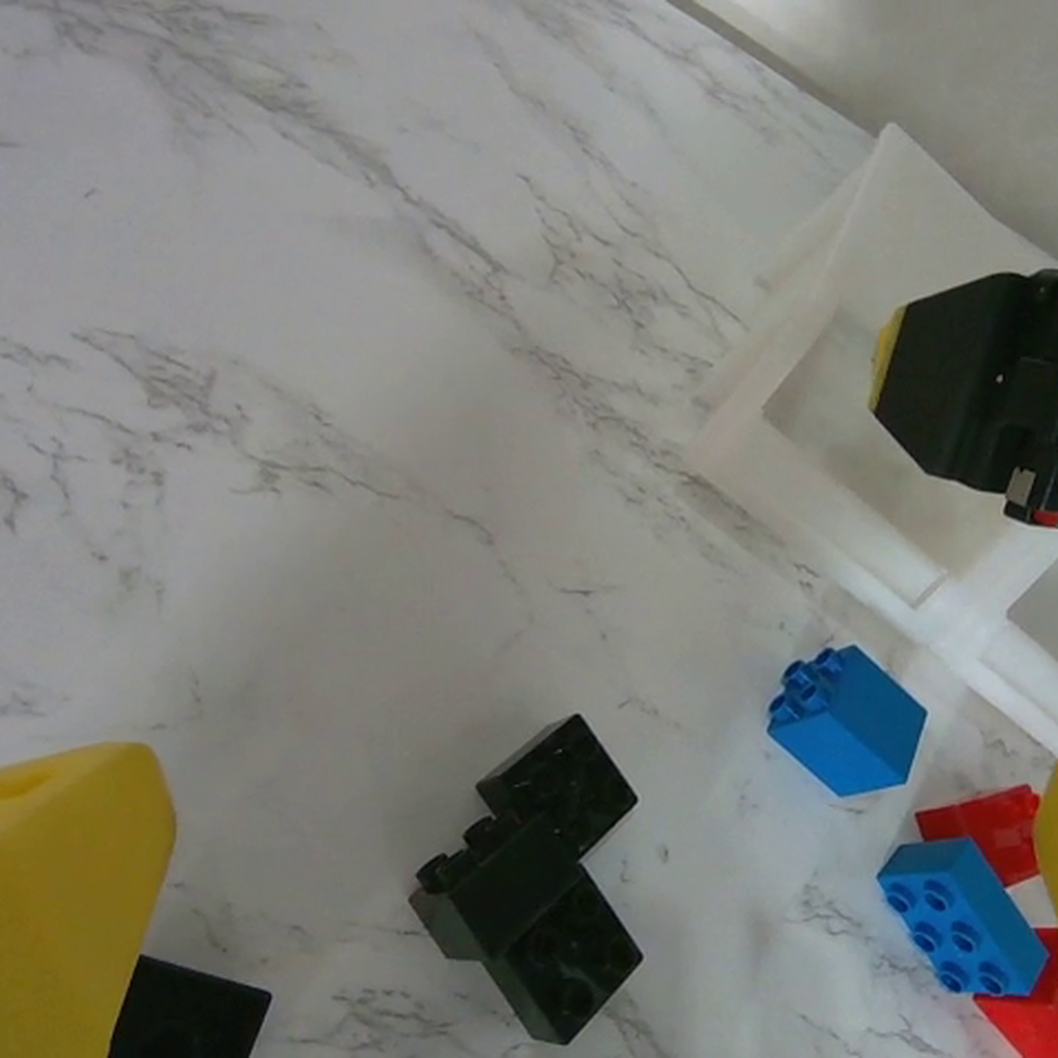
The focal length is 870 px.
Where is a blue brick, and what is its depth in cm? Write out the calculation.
Location: (957, 909)
Endpoints: (922, 949), (1006, 892)
Span in pixels = √((1006 - 922)² + (949 - 892)²) = 102 px
Physical span ≈ 3.5 cm
Distance from the camera = focal length × physical span / span in pixels = 870 × 3.5 / 102 = 29.9 cm
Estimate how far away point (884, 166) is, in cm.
34.9
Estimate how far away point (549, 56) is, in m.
0.40
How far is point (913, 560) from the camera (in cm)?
31.6
